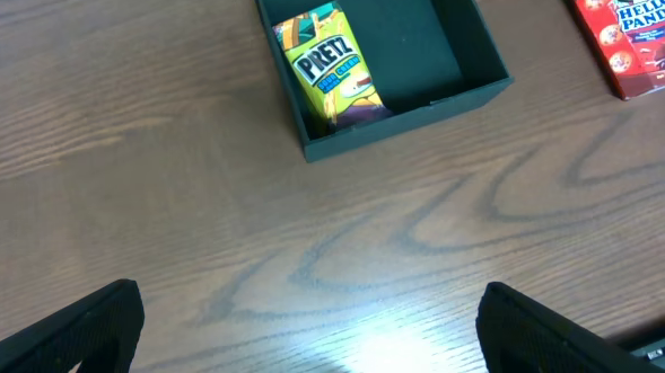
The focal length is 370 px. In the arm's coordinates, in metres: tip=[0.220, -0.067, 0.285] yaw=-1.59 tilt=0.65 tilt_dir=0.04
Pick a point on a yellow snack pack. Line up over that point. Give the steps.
Yellow snack pack: at (315, 35)
Where the gripper would land: (316, 257)
Offset right in the image: about -0.002 m
Offset up in the image: about 0.234 m
Image right, in the arm's axes = (cos(yaw), sin(yaw)) = (cos(-1.59), sin(-1.59)) = (-0.019, -1.000)
Image up, in the arm's axes = (-sin(yaw), cos(yaw)) = (1.000, -0.019)
Move = offset right * image right + offset up * image up = -0.002 * (-0.019, -1.000) + 0.234 * (1.000, -0.019) = (0.234, -0.002) m
Goal = tip + move = (0.220, -0.067) + (0.234, -0.002) = (0.454, -0.069) m
Length of the move = sqrt(0.234^2 + (-0.002)^2) = 0.234 m
Lined up before the move (within 0.02 m)? 0.234 >= 0.02, so no
